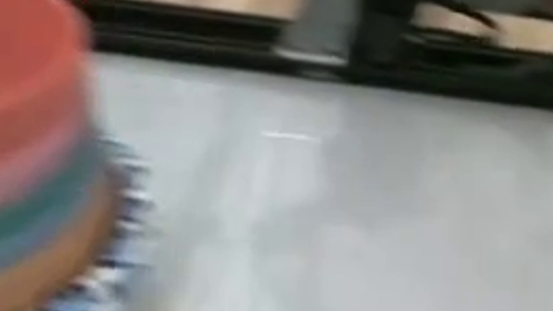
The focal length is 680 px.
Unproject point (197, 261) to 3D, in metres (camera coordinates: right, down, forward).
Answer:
(-0.045, 0.063, 0.403)

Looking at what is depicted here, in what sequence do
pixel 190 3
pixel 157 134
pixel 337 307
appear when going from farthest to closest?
pixel 190 3 > pixel 157 134 > pixel 337 307

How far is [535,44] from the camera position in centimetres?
59.2

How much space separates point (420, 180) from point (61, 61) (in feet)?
0.889

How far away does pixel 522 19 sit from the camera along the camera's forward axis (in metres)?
0.636

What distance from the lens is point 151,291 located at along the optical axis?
1.261 feet

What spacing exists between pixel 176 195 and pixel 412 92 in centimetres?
22.3

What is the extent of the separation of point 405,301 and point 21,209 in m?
0.208

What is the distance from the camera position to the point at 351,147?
0.502 meters

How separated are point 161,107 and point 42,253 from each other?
263 millimetres

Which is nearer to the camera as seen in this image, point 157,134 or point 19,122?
point 19,122

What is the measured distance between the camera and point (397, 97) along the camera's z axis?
1.830 feet

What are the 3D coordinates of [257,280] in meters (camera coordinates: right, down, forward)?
(-0.010, 0.072, 0.391)

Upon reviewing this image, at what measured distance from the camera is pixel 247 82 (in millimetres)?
574

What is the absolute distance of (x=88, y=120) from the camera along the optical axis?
29.7 cm

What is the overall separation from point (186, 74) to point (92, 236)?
0.290 meters

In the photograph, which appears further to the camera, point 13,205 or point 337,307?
point 337,307

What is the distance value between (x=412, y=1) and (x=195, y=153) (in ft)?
0.650

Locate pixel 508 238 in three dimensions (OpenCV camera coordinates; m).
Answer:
(0.150, 0.053, 0.421)

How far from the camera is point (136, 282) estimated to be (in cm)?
39.1

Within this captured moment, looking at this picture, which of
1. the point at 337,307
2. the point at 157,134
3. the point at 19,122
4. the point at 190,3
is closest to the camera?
the point at 19,122

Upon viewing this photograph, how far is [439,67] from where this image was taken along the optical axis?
56.2 cm

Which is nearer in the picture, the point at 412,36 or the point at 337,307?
the point at 337,307
